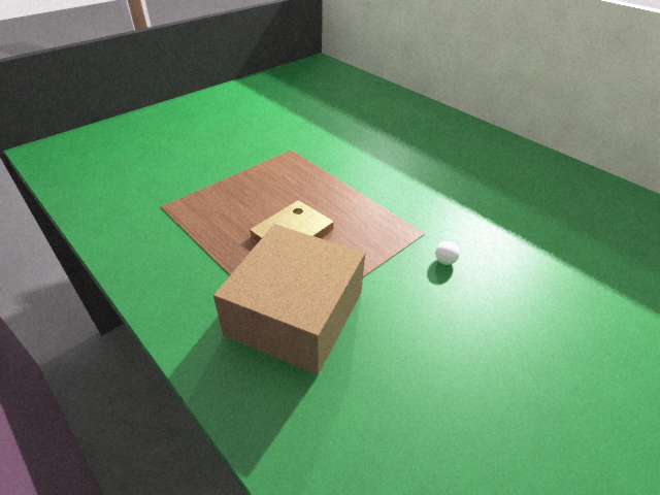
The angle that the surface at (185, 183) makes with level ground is 0 deg.
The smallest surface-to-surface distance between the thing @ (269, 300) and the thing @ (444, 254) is 147 mm.
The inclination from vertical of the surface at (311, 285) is 90 deg.
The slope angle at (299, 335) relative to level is 90 deg.
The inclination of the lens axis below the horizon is 43 deg.
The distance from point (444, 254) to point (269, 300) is 317 mm.
